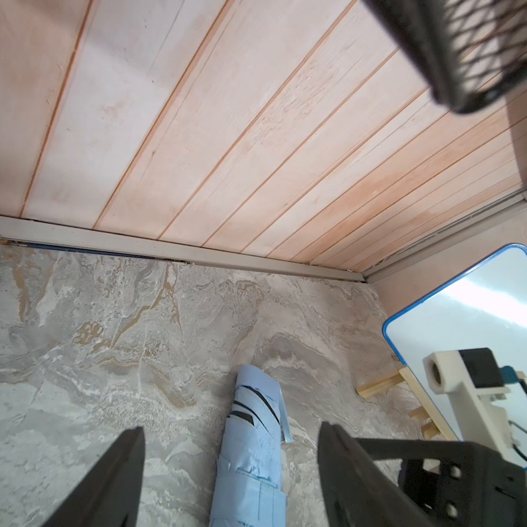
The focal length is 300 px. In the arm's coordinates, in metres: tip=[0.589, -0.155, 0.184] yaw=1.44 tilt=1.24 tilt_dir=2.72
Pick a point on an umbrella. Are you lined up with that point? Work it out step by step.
Umbrella: at (251, 456)
Going straight down, the gripper lands at: (74, 478)
Gap right in the image ≈ 0.132 m
Gap up in the image ≈ 0.018 m
Image right, in the arm's axes = (cos(yaw), sin(yaw)) = (cos(1.44), sin(1.44)) = (0.130, 0.991)
Image up, in the arm's axes = (-sin(yaw), cos(yaw)) = (-0.991, 0.130)
Move = gap right × image right + gap up × image up = 0.132 × (0.130, 0.991) + 0.018 × (-0.991, 0.130) = (-0.001, 0.133) m
Goal = tip + move = (0.589, -0.155) + (-0.001, 0.133) = (0.588, -0.022) m
Distance to move = √((-0.001)² + 0.133²) = 0.133 m
Lined up (within 0.02 m)? 0.133 ≥ 0.02, so no
